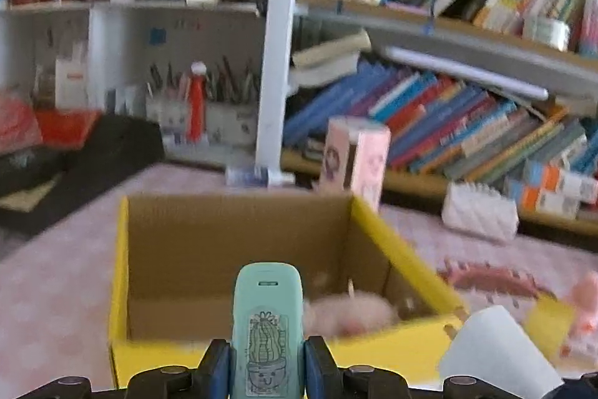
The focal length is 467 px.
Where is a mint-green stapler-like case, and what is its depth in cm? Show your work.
Location: (268, 355)
Endpoints: (233, 353), (303, 355)
Size in the image = sqrt((303 - 233)**2 + (355 - 353)**2) = 70 px
True size ~ 1.9 cm
Distance = focal length * true size / size in the image = 467 * 1.9 / 70 = 12.7 cm
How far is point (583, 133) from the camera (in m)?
0.70
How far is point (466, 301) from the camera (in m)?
0.53
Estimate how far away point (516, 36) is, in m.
0.62
